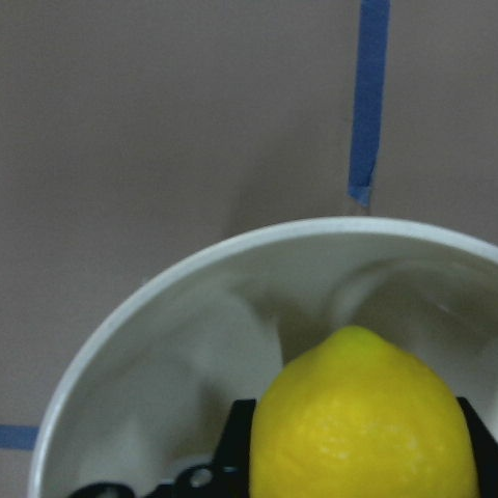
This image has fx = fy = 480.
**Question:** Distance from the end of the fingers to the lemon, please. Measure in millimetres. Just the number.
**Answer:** 54

